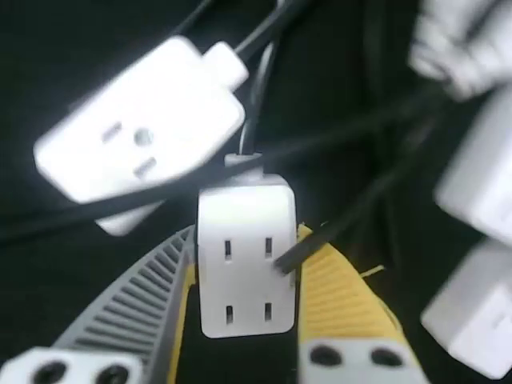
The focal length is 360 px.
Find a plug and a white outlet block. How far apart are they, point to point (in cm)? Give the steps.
Plug: pixel (246, 214), depth ≈ 11.9 cm
White outlet block: pixel (158, 120), depth ≈ 11.7 cm
Offset across the image ≈ 4.1 cm
Depth offset = 11.9 − 11.7 = 0.2 cm
Total distance = √(offset across the image² + depth offset²) = √(4.1² + 0.2²) = 4.1 cm
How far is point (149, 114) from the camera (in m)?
0.116
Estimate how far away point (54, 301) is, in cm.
14.5
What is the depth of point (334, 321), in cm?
8.9
